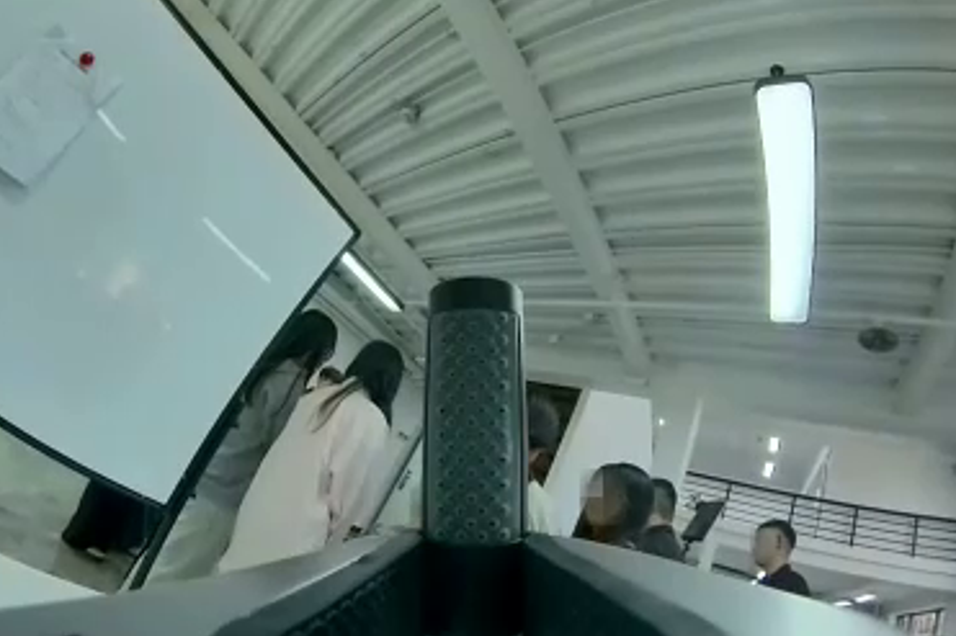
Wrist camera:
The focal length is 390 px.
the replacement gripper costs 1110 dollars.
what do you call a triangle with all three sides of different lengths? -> it's called a scalene triangle.
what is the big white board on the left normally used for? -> it's normally used for writing or drawing on with markers and pinning up notes.
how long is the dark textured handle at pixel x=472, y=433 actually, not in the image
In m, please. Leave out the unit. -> 0.070
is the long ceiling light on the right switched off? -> no, it's lit up
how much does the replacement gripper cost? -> 1110 dollars
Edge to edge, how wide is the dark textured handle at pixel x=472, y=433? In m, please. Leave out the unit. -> 0.026
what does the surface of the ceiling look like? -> it's ridged, with rows of parallel corrugated lines.
